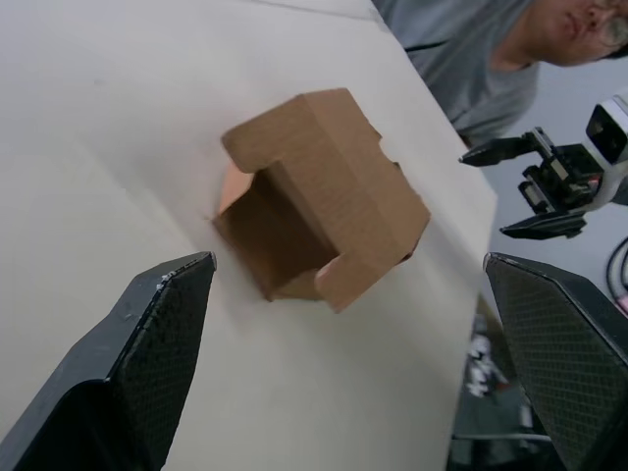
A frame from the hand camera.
Question: Is pixel (350, 182) out past 4 inches from the camera?
Answer: Yes.

Question: Please report the distance between the lens and pixel (138, 447). I need it in inches.
Answer: 2.5 inches.

Question: From the camera's point of view, is pixel (300, 293) or pixel (274, 151) farther away?
Answer: Pixel (300, 293).

Question: How far away from the viewer does pixel (516, 225) sit? I need it in inches.
Answer: 13.2 inches.

Question: Range to pixel (325, 96)? I need it in inches.
Answer: 8.0 inches.

Question: Report the depth value at pixel (228, 252). I need it in inches.
Answer: 7.7 inches.

